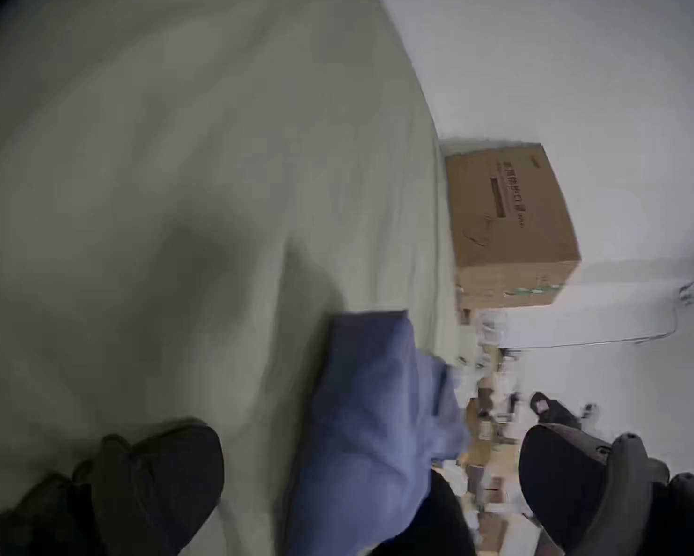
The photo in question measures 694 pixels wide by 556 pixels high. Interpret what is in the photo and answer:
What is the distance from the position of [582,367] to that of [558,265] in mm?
2768

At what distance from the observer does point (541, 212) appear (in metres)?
0.816

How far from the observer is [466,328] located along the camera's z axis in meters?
0.954

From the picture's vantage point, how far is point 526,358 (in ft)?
8.597

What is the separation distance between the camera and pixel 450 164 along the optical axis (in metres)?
1.084

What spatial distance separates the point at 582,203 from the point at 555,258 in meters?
0.809

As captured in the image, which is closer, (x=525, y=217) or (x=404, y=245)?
(x=404, y=245)

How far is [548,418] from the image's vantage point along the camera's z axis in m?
0.292

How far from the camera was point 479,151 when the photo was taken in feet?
3.418

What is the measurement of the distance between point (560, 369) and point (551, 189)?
2.719 m

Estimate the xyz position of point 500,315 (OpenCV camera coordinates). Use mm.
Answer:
(943, 221, 1450)

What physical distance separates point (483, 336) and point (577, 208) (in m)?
0.992

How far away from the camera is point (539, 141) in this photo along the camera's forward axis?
2.901ft

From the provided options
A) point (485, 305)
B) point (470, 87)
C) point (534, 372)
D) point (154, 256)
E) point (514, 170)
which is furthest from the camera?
point (534, 372)

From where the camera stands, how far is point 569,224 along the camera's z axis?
0.747 m

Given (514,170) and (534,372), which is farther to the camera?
(534,372)

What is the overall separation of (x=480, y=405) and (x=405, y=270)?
72.57 inches

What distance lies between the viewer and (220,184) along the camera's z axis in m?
0.086

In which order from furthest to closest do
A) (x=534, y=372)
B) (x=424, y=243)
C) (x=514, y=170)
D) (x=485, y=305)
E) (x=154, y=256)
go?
(x=534, y=372), (x=485, y=305), (x=514, y=170), (x=424, y=243), (x=154, y=256)

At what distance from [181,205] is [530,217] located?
1079mm

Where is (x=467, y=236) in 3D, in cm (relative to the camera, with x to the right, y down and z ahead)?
(44.4, -16.3, 91.9)

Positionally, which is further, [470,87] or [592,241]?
[592,241]

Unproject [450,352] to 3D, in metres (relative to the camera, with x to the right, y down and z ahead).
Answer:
(0.290, 0.206, 0.686)
